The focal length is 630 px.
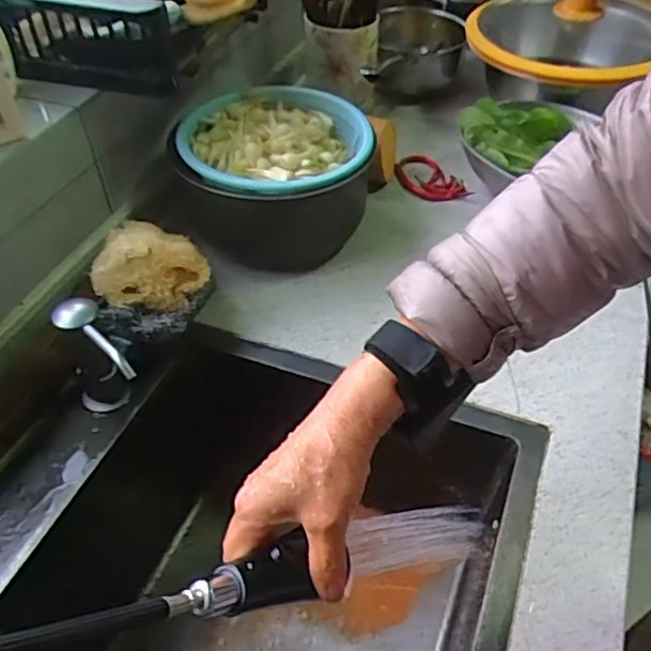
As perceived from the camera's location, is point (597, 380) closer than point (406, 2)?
Yes

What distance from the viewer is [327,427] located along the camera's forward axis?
37.8cm

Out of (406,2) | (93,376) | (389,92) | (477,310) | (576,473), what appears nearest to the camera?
(477,310)

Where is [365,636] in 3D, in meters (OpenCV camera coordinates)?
(0.042, 0.334, 0.665)

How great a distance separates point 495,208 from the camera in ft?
1.258

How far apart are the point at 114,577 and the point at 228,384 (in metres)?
0.303

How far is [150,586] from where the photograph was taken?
0.709 metres

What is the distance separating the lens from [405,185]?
2.917 ft

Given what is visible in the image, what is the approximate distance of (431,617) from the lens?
670 mm

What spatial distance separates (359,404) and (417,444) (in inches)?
3.35

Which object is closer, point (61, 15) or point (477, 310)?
point (477, 310)

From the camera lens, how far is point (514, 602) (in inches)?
18.86

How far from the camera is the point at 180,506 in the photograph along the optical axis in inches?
31.77

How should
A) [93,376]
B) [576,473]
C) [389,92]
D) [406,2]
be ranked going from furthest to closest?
[406,2] → [389,92] → [93,376] → [576,473]

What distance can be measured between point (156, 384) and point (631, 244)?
18.21 inches

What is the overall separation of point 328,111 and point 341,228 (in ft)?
0.513

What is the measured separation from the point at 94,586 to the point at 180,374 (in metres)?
0.310

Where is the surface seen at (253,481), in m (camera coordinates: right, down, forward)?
(-0.044, 0.097, 0.392)

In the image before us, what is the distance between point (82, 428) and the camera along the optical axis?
60.6 cm

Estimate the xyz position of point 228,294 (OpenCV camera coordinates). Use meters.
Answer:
(-0.109, -0.035, 0.724)

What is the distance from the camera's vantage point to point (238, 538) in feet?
1.277

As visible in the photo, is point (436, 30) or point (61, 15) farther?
point (436, 30)

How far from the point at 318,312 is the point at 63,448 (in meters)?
0.289
